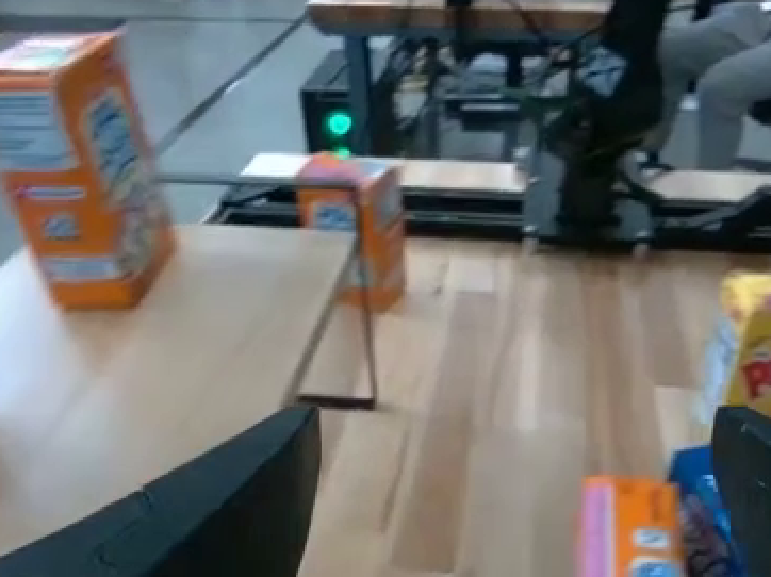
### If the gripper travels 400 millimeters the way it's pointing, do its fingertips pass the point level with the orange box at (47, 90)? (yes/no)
yes

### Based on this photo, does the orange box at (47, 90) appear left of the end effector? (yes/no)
yes

